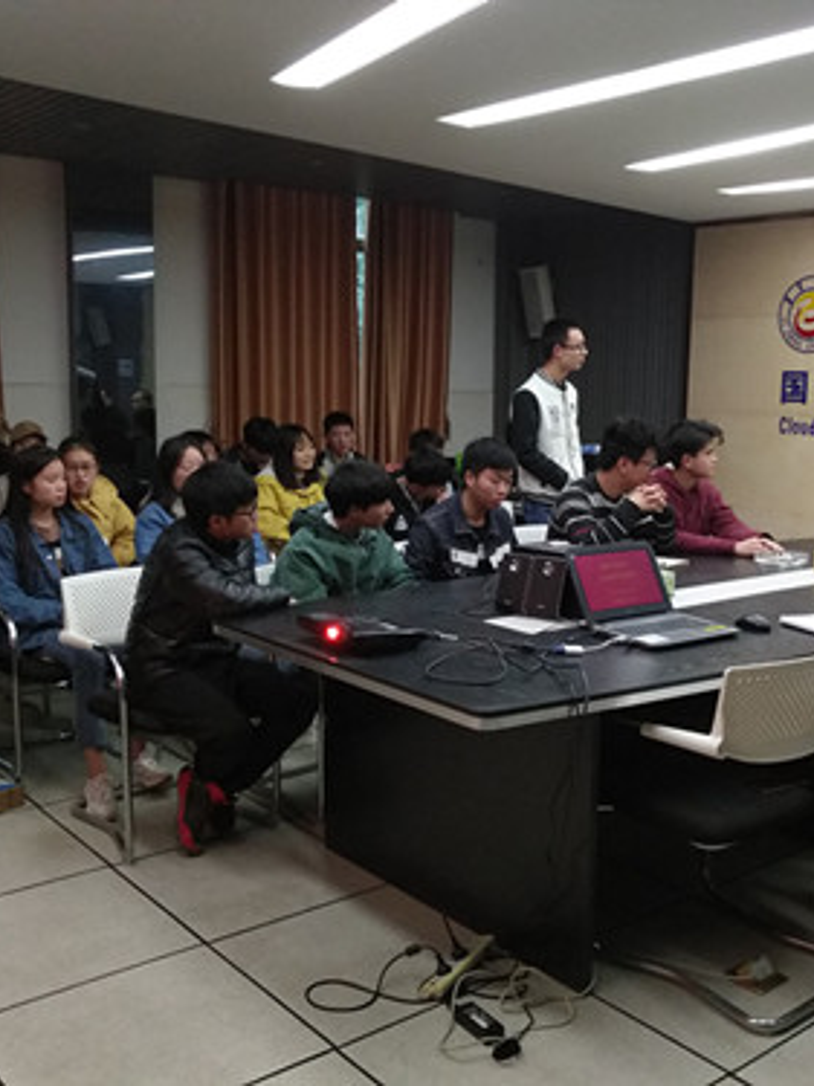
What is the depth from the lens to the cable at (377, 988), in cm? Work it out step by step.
Edges: (307, 985), (441, 973)
Real span parallel to the image plane ~ 32.5 cm
Span in pixels = sqrt((441 - 307)**2 + (985 - 973)**2) = 135 px
Focal length ~ 1130 px
Depth = focal length * real span / span in pixels = 1130 * 32.5 / 135 = 272.0 cm
